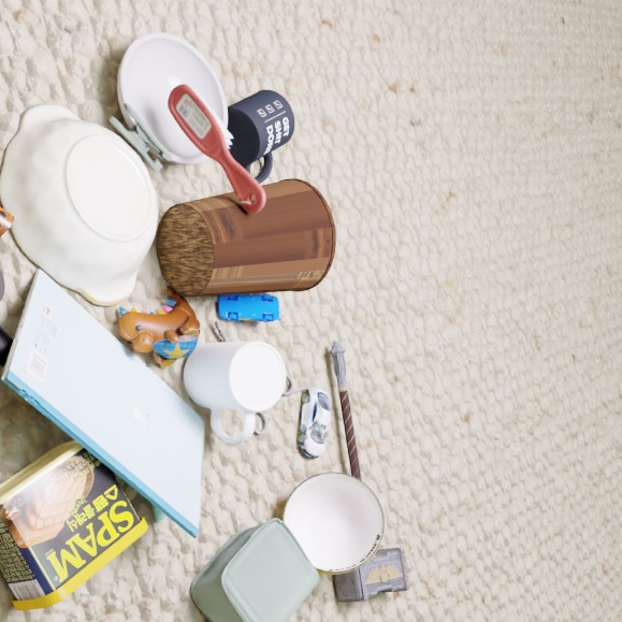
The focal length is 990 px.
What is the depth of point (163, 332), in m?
1.020
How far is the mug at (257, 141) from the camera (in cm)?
119.8
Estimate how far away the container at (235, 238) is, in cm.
110.7
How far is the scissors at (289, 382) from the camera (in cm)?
116.0
